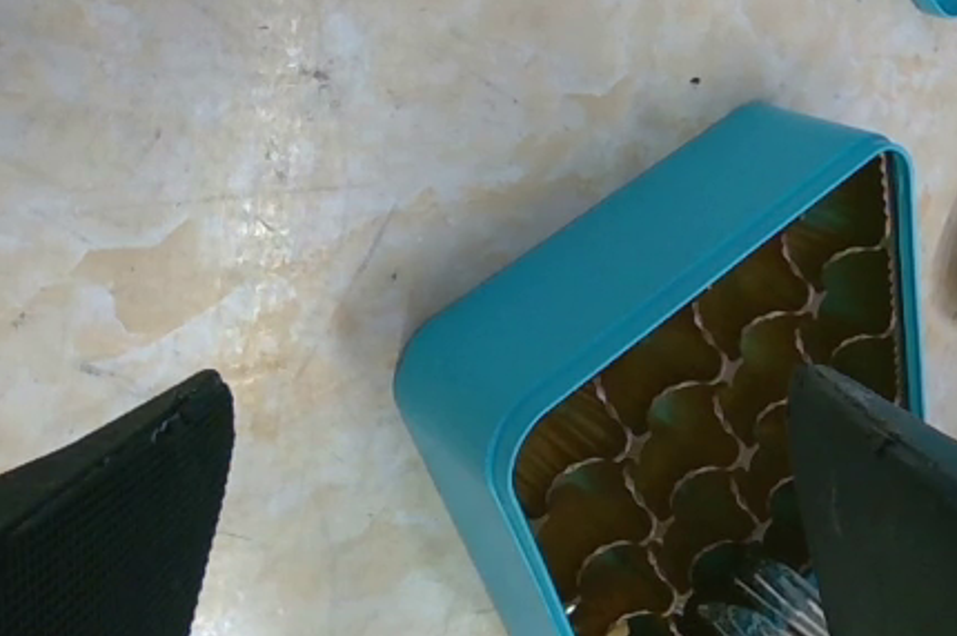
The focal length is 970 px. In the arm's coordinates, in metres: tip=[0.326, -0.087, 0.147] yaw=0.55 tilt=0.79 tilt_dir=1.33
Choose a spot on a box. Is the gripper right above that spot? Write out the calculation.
Box: at (595, 421)
Going straight down, the gripper lands at: (214, 201)
Error right in the image ≈ 0.100 m
Error up in the image ≈ -0.079 m
Image right, in the arm's axes = (cos(yaw), sin(yaw)) = (cos(0.55), sin(0.55)) = (0.853, 0.523)
Image up, in the arm's axes = (-sin(yaw), cos(yaw)) = (-0.523, 0.853)
Move = error right · image right + error up · image up = 0.100 · (0.853, 0.523) + (-0.079) · (-0.523, 0.853) = (0.127, -0.015) m
Goal = tip + move = (0.326, -0.087) + (0.127, -0.015) = (0.453, -0.102) m
Length of the move = √(0.127² + (-0.015)²) = 0.128 m
Lined up (within 0.02 m)? 0.128 ≥ 0.02, so no
